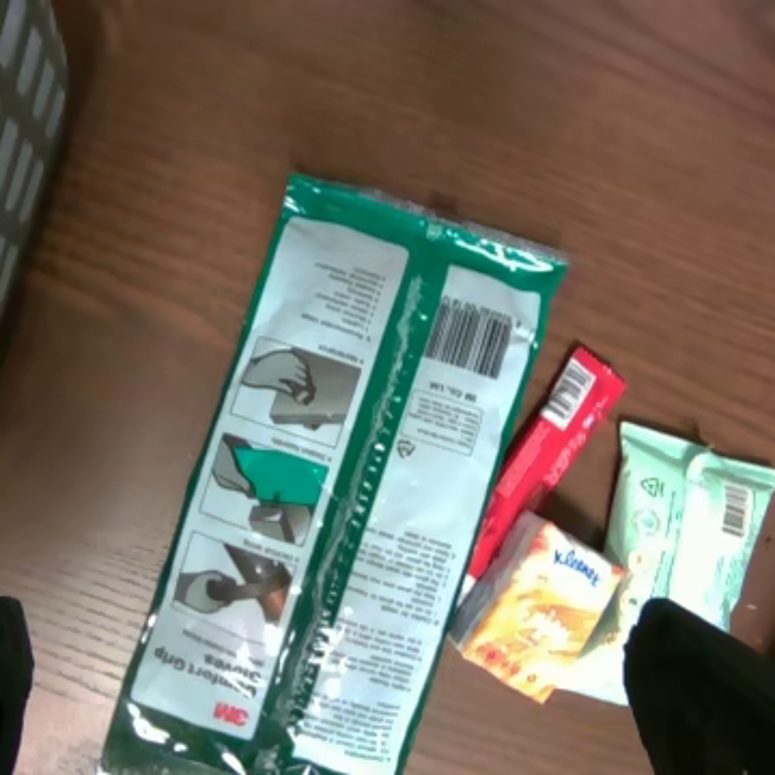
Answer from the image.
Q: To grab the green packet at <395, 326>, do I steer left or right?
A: I'd say right.
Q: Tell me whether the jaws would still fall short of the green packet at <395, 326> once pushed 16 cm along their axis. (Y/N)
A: Y.
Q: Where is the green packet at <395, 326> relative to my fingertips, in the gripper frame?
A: Move 3.2 cm to the right, 4.5 cm down and 23.5 cm forward.
